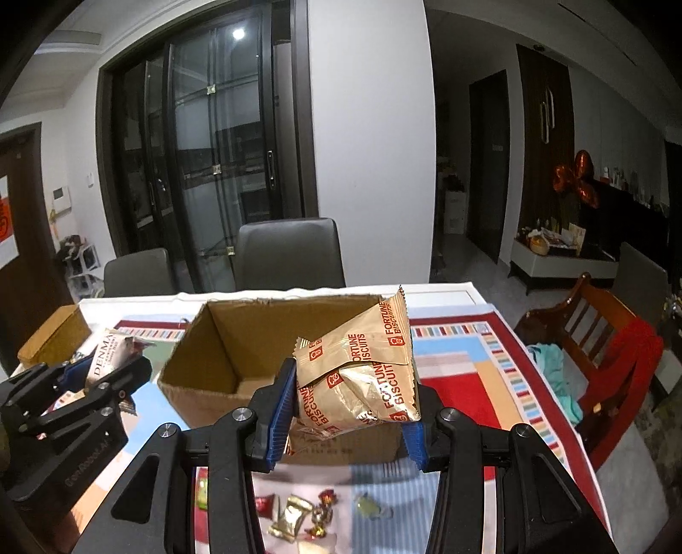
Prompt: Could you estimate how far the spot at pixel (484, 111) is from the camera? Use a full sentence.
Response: Along the camera's viewing axis, the spot at pixel (484, 111) is 2.169 metres out.

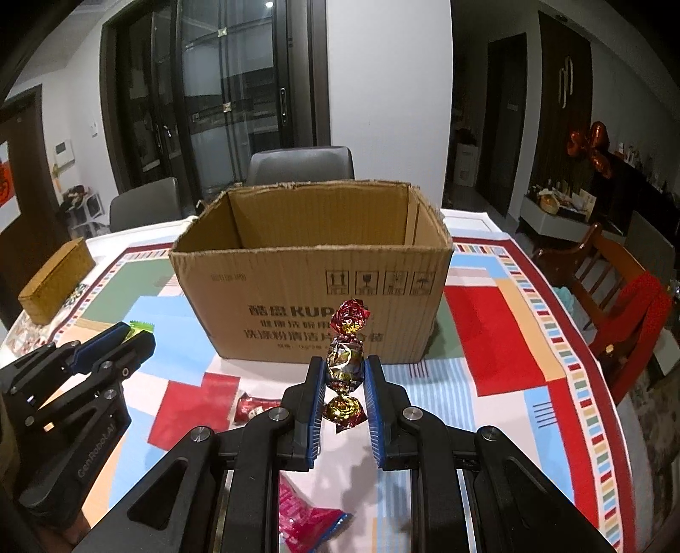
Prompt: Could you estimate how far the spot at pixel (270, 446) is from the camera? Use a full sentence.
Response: Along the camera's viewing axis, the spot at pixel (270, 446) is 0.061 metres out.

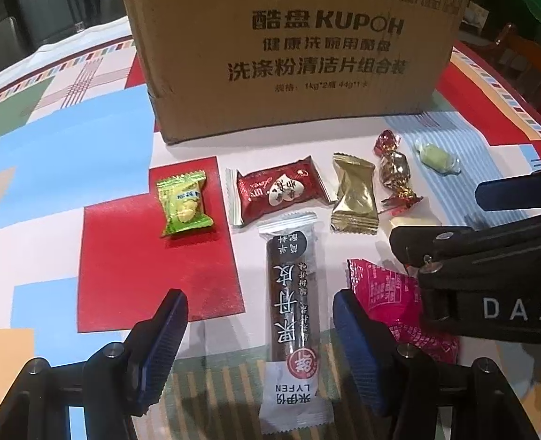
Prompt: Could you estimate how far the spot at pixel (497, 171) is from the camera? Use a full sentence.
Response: Along the camera's viewing axis, the spot at pixel (497, 171) is 0.198 metres out.

